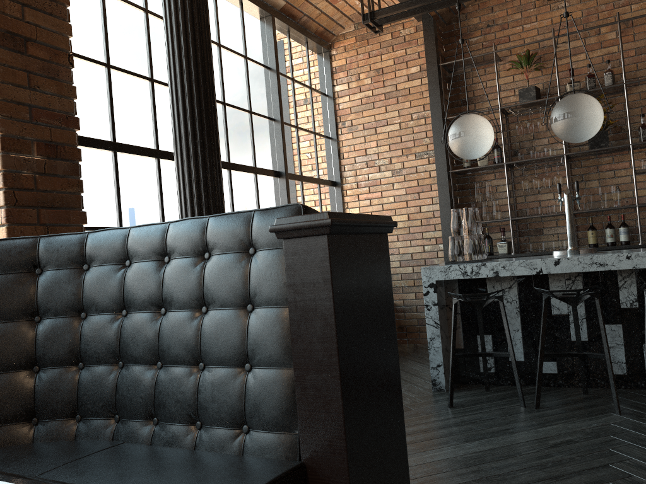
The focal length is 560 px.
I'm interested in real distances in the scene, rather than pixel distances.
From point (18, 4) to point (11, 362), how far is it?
1.99 m

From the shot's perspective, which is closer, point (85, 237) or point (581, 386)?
point (85, 237)

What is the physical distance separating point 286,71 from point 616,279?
3.69 meters

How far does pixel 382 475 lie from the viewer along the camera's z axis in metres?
1.63

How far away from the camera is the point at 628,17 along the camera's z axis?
5.48 metres

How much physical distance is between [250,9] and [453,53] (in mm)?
2376

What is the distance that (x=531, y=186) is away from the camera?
228 inches

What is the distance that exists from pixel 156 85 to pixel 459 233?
8.18 ft

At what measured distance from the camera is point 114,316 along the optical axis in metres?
1.93

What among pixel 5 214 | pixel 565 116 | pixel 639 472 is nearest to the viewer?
pixel 639 472

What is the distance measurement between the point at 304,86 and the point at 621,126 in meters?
3.24

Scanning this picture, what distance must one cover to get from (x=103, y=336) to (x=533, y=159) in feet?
15.6

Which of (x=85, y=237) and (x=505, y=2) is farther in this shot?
(x=505, y=2)

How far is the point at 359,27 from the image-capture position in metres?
6.37

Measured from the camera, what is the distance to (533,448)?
2777 millimetres

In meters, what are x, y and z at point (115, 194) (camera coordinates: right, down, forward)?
(-1.35, -0.31, 3.63)

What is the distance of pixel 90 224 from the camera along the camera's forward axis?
3.44m

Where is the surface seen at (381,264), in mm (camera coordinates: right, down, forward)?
(186, 71, 1769)

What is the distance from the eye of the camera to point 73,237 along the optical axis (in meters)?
2.05

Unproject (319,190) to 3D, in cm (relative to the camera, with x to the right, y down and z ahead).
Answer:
(-4, -57, 615)

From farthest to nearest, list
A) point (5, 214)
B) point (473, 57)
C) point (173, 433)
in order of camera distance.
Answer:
point (473, 57), point (5, 214), point (173, 433)

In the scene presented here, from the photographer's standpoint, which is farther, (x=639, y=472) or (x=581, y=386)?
(x=581, y=386)

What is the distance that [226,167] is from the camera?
468 cm
